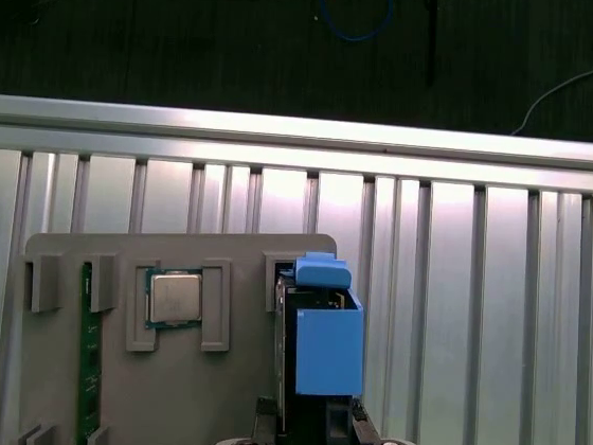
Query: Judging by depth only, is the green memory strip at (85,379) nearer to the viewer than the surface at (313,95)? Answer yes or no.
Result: yes
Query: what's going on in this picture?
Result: a gripper at the bottom is by a black and blue part on a grey plate that also holds a square chip and a green circuit strip, with ribbed metal behind it.
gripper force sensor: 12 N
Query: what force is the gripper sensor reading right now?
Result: it's reading 12 N.
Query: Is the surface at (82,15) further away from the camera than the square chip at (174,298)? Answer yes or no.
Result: yes
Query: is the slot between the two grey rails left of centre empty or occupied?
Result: occupied
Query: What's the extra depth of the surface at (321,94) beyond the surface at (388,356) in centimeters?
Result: roughly 85.4 centimetres
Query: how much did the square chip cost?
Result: i can't tell its price from a photo.
